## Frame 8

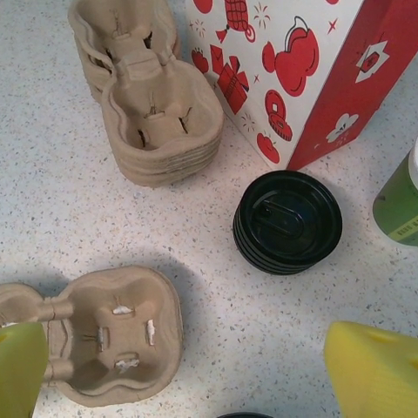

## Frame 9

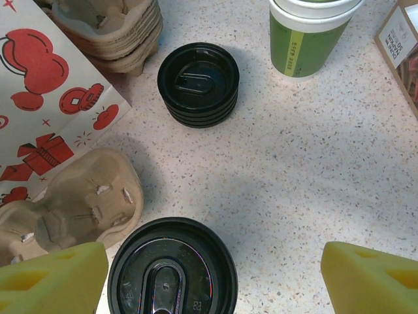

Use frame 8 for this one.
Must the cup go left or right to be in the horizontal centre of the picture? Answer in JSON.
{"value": "left"}
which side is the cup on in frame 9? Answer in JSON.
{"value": "right"}
